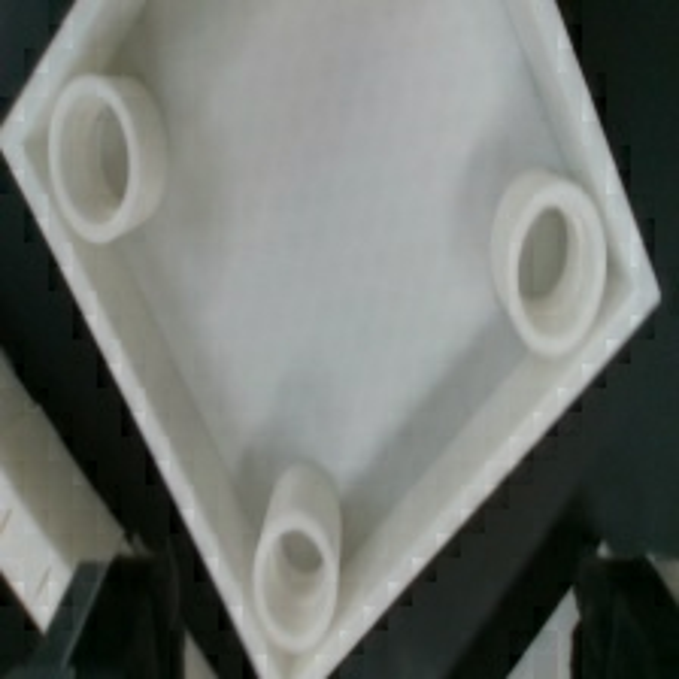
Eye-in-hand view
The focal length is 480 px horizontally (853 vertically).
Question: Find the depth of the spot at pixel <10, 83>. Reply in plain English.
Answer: The spot at pixel <10, 83> appears at a camera distance of 19.1 cm.

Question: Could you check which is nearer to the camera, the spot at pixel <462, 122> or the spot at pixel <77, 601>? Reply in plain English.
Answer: Between the spot at pixel <462, 122> and the spot at pixel <77, 601>, the one more in the foreground is the spot at pixel <77, 601>.

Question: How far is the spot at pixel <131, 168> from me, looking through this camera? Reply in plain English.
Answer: The distance from the camera to the spot at pixel <131, 168> is 16.8 cm.

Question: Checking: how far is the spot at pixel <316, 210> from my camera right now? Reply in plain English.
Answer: The distance between the lens and the spot at pixel <316, 210> is 19.2 cm.

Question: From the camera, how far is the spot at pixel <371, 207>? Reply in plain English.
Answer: Seen from the camera, the spot at pixel <371, 207> lies at a depth of 19.1 cm.

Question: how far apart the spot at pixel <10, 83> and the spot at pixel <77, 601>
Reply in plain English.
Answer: The estimated distance from the spot at pixel <77, 601> to the spot at pixel <10, 83> is 16.8 cm.

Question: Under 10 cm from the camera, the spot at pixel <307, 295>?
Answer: no

